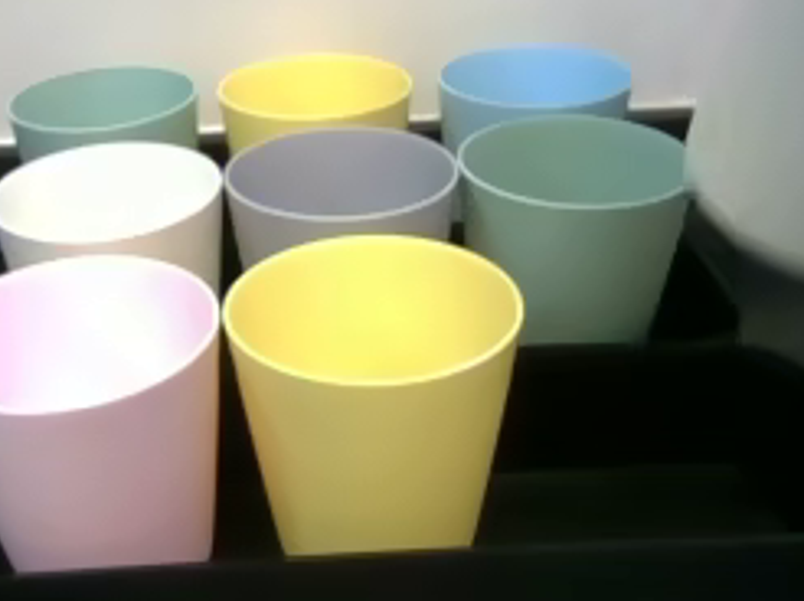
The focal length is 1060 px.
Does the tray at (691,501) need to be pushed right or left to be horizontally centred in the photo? left
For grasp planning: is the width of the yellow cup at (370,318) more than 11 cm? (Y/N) N
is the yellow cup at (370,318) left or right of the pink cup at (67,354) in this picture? right
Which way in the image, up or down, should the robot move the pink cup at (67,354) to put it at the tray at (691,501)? down
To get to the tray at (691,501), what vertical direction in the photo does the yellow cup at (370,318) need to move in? down
